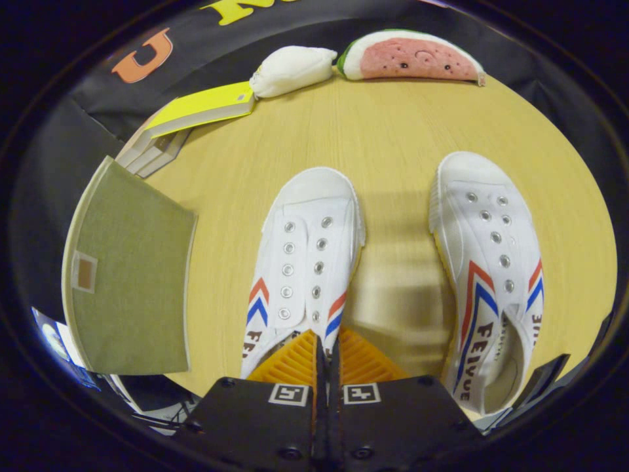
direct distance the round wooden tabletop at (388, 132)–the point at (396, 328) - 24 cm
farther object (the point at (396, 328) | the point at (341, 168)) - The point at (341, 168)
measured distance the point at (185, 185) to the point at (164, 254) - 19 cm
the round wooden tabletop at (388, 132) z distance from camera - 21 cm
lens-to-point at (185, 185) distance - 33 cm
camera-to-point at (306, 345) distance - 11 cm
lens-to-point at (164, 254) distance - 21 cm
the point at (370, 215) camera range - 18 cm
